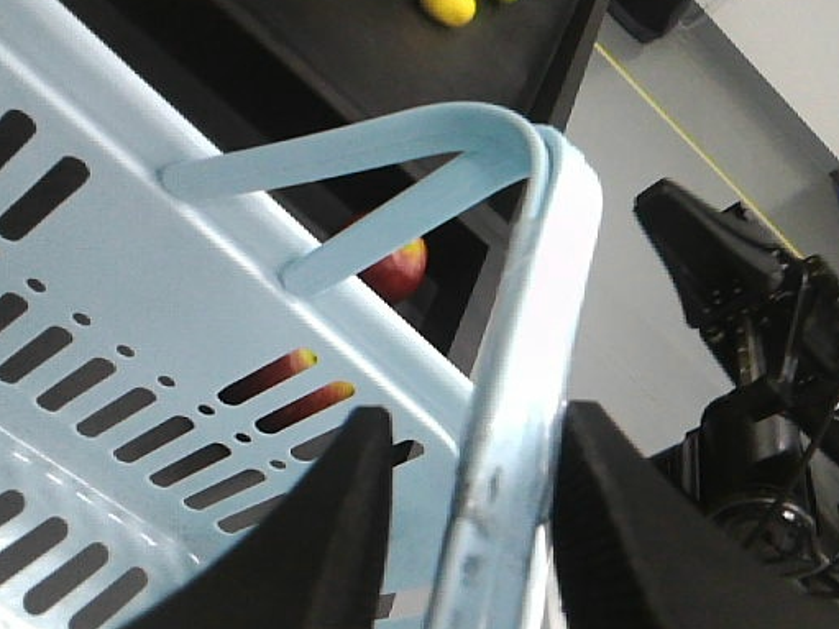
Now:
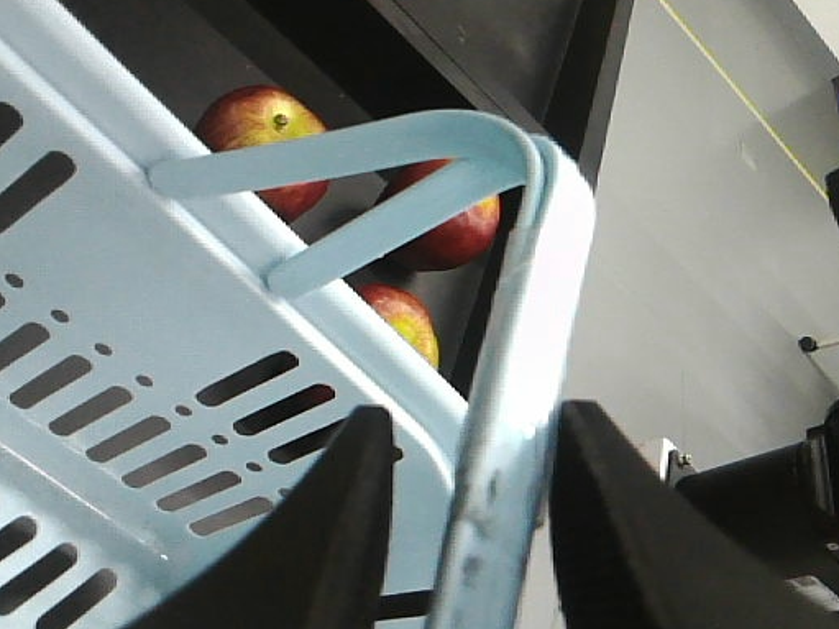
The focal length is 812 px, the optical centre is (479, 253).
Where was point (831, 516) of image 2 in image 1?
[696, 497]
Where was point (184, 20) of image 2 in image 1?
hidden
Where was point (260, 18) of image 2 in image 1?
[226, 109]
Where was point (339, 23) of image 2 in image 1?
[292, 110]
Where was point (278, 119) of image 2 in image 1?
hidden
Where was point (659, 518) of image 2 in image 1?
on the gripper
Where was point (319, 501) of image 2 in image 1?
on the gripper
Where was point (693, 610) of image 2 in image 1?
on the gripper
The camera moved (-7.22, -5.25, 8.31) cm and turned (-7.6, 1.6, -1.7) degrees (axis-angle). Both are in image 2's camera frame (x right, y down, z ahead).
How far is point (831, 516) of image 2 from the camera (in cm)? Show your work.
Same point in image 1: (696, 497)
Lens distortion: small
With the camera's turn undone = (696, 497) rotated by (7.6, -1.6, 1.7) degrees = (660, 388)
Parallax in x = 660 − 831 = -171 px
Pixels from centre = 660 − 479 = 181 px
Depth = (focal length × move right − pixels from centre × move ahead) / parallax = (812 × (-7.22) − 181 × 8.31) / (-171) = (-5862.64 − 1504.11) / (-171) = -7366.75 / (-171) = 43.1 cm
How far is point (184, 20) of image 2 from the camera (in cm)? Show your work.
Same point in image 1: hidden, so can't triangulate
Depth ≈ 52.8 cm
